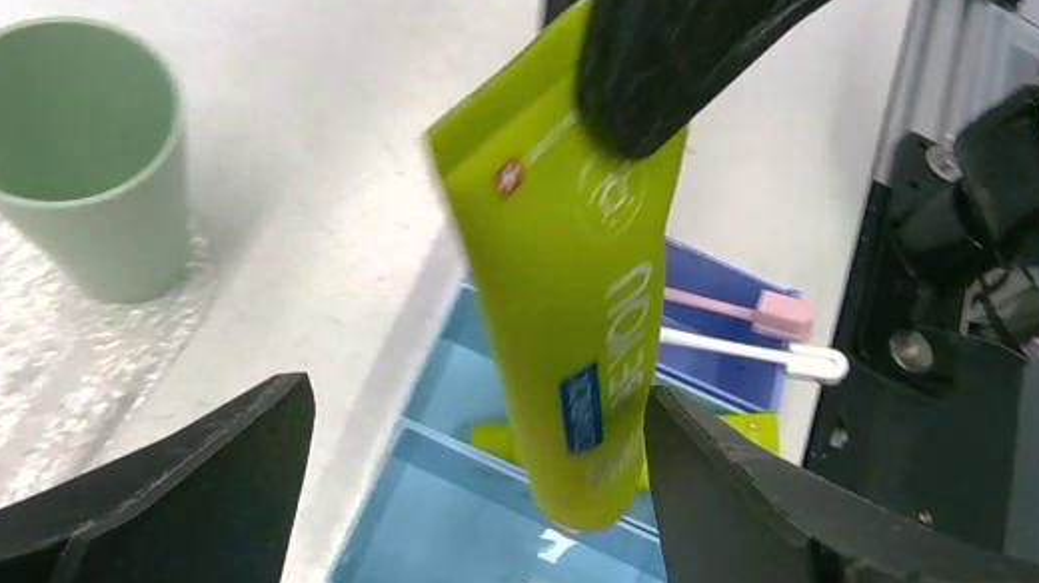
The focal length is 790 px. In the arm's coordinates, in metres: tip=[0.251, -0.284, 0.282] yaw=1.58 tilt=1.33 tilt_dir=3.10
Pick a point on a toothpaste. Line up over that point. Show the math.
Toothpaste: pixel (566, 320)
Going straight down, the gripper lands at: (474, 398)
Error right in the image ≈ 0.005 m
Error up in the image ≈ -0.001 m
Image right, in the arm's axes = (cos(yaw), sin(yaw)) = (cos(1.58), sin(1.58)) = (-0.009, 1.000)
Image up, in the arm's axes = (-sin(yaw), cos(yaw)) = (-1.000, -0.009)
Move = error right × image right + error up × image up = 0.005 × (-0.009, 1.000) + (-0.001) × (-1.000, -0.009) = (0.001, 0.005) m
Goal = tip + move = (0.251, -0.284) + (0.001, 0.005) = (0.252, -0.279) m
Distance to move = √(0.001² + 0.005²) = 0.005 m
Lined up already (within 0.02 m)? 0.005 < 0.02, so yes
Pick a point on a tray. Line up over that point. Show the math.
Tray: pixel (486, 570)
Going straight down, the gripper lands at: (474, 398)
Error right in the image ≈ 0.058 m
Error up in the image ≈ 0.000 m
Image right, in the arm's axes = (cos(yaw), sin(yaw)) = (cos(1.58), sin(1.58)) = (-0.009, 1.000)
Image up, in the arm's axes = (-sin(yaw), cos(yaw)) = (-1.000, -0.009)
Move = error right × image right + error up × image up = 0.058 × (-0.009, 1.000) + 0.000 × (-1.000, -0.009) = (-0.001, 0.058) m
Goal = tip + move = (0.251, -0.284) + (-0.001, 0.058) = (0.250, -0.226) m
Distance to move = √((-0.001)² + 0.058²) = 0.058 m
Lined up already (within 0.02 m)? 0.058 ≥ 0.02, so no
